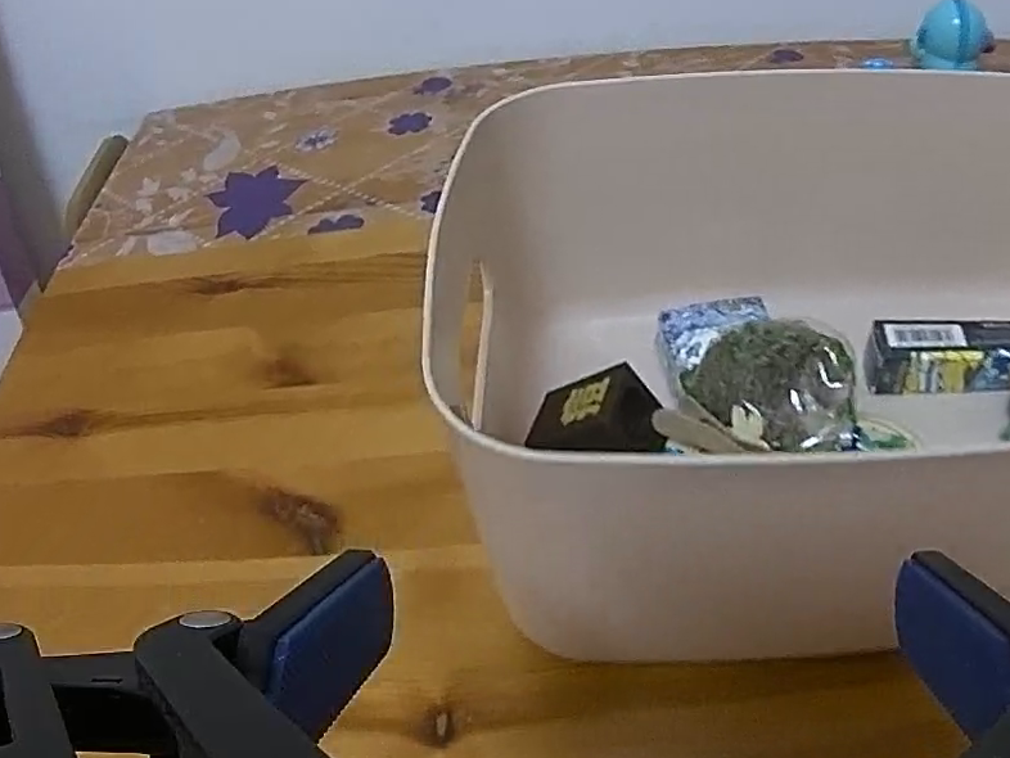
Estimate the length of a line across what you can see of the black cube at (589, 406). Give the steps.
Physical span ≈ 4.5 cm
Opposite edges: (540, 406), (659, 408)
Apparent span = √((659 − 540)² + (408 − 406)²) = 119 px
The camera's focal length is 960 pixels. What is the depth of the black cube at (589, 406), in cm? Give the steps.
Distance = focal length × physical span ÷ apparent span = 960 × 4.5 ÷ 119 = 36.3 cm
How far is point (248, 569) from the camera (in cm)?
33.4
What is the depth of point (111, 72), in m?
0.61
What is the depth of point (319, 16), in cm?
62.0
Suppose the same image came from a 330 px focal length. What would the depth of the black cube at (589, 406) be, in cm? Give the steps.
Distance = focal length × physical span ÷ apparent span = 330 × 4.5 ÷ 119 = 12.5 cm
